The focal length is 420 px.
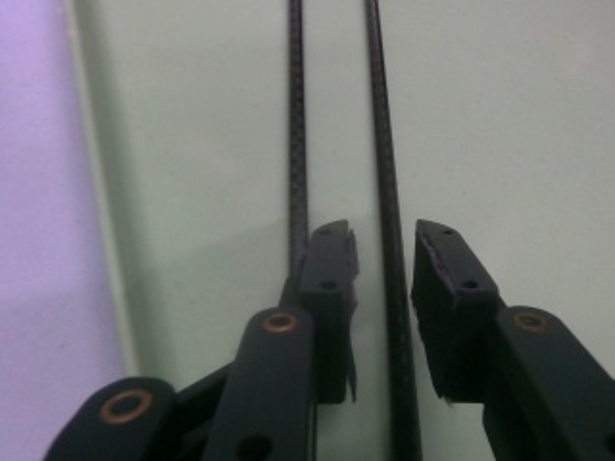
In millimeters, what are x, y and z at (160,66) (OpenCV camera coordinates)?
(-38, -42, 110)

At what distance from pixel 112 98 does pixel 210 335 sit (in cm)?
6.1

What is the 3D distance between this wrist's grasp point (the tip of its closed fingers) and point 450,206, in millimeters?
27

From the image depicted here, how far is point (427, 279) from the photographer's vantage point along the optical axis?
8.0 cm

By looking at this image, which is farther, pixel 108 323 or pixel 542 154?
pixel 542 154

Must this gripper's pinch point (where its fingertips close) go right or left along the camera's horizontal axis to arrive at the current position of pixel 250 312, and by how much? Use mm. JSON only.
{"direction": "left", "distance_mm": 32}

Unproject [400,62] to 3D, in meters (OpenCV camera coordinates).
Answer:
(0.033, -0.059, 0.143)

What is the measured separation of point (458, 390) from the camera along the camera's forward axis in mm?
71

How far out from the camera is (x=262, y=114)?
0.369 ft

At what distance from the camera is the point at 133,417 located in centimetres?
5.1

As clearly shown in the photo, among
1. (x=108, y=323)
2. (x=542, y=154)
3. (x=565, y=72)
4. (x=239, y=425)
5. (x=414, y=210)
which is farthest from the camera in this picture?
(x=565, y=72)

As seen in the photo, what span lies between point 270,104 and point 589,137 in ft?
0.412

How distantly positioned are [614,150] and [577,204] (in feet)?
0.136

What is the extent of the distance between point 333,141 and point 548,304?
0.251 ft

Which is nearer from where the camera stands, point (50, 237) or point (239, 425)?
point (239, 425)

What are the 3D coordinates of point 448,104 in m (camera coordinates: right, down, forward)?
(0.049, -0.043, 0.139)

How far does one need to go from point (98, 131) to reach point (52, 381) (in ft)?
0.181

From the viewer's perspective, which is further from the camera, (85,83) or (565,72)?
(565,72)

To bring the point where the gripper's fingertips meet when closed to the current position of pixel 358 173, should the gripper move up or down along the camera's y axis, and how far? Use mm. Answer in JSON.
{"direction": "up", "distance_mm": 22}

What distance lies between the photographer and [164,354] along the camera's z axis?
87 mm

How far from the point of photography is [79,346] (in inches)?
3.33

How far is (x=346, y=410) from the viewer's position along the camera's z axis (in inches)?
3.49

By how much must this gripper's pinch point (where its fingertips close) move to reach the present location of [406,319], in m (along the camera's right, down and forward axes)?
(0.004, 0.015, -0.014)

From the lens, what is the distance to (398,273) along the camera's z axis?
0.101 m

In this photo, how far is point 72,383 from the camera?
8.7 cm

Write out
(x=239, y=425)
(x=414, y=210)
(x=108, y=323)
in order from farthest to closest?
(x=414, y=210)
(x=108, y=323)
(x=239, y=425)

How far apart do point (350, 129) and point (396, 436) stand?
81 millimetres
